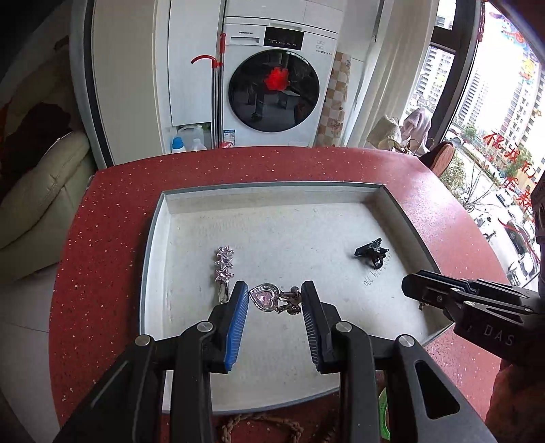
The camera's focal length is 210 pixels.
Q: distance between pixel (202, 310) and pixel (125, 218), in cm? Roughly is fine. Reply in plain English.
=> In the real scene, pixel (202, 310) and pixel (125, 218) are separated by 17 centimeters, point to point.
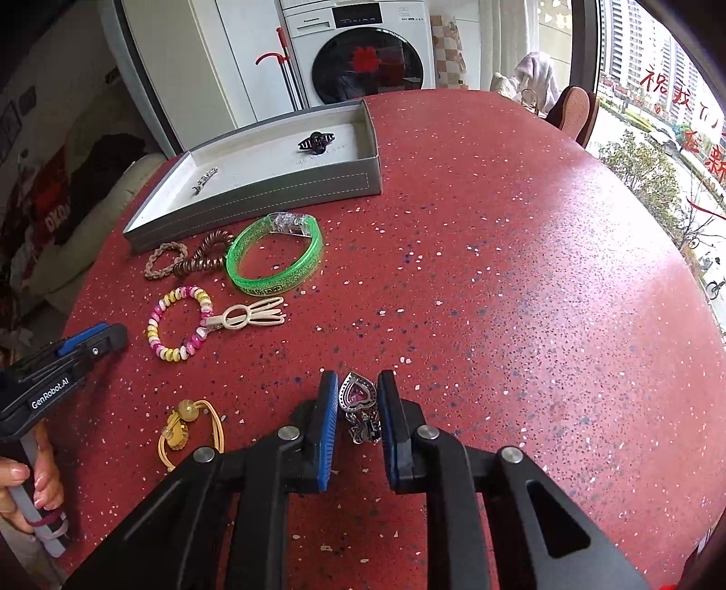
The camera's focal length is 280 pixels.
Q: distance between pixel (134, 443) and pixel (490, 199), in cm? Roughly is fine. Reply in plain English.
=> In the real scene, pixel (134, 443) and pixel (490, 199) are separated by 34 centimeters, point to point.
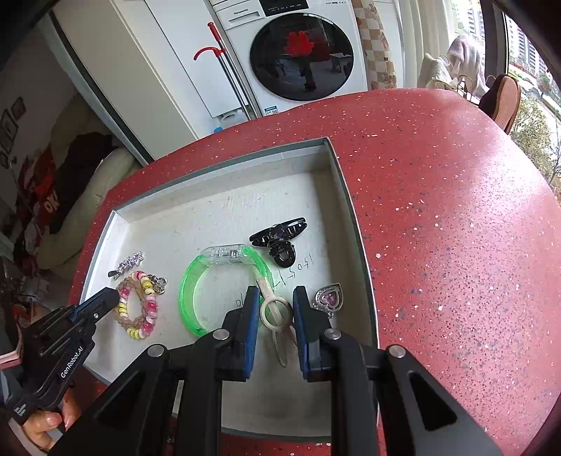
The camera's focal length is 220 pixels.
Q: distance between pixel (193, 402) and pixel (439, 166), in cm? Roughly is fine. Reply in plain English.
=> In the real scene, pixel (193, 402) and pixel (439, 166) are separated by 25 centimeters, point to point.
